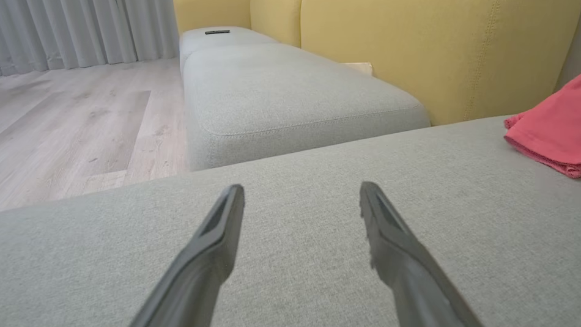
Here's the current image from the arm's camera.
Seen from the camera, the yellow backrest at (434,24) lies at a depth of 70.1 cm.
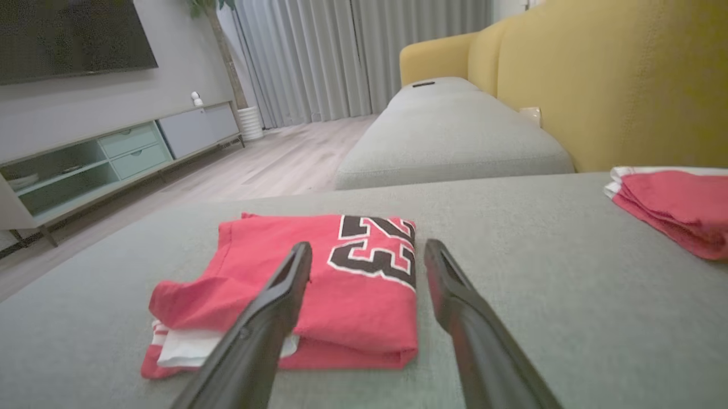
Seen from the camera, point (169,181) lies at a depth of 228.6 cm.
